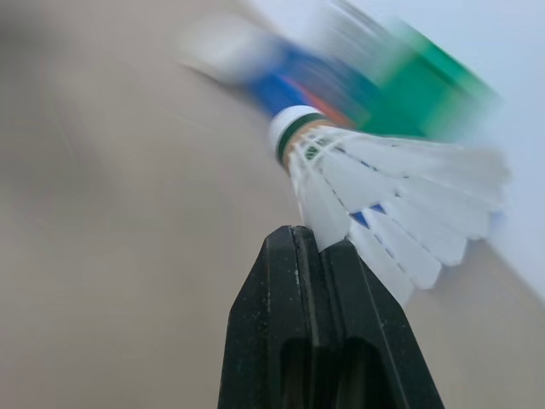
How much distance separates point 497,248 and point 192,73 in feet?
1.680

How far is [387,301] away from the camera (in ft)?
0.213

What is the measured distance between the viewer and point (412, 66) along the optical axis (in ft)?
1.390

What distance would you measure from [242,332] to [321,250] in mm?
26

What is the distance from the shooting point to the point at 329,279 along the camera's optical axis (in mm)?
67

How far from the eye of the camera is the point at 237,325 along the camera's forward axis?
61mm

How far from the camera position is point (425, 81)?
42.1cm

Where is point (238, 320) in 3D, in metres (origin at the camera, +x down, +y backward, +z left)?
(0.021, -0.061, 0.006)

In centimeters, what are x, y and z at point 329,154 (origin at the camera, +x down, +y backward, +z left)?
(-1.5, -10.2, -1.7)

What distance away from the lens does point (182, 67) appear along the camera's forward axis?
407 mm

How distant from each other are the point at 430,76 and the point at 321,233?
419 millimetres

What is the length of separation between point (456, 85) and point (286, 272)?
1.420 feet

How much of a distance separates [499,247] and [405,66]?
31.3cm

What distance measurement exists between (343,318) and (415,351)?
0.014m

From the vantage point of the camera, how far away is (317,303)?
2.48 inches

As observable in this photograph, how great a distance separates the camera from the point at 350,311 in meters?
0.060

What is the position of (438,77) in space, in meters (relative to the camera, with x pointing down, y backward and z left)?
(-0.158, -0.411, -0.205)

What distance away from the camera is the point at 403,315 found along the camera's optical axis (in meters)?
0.063
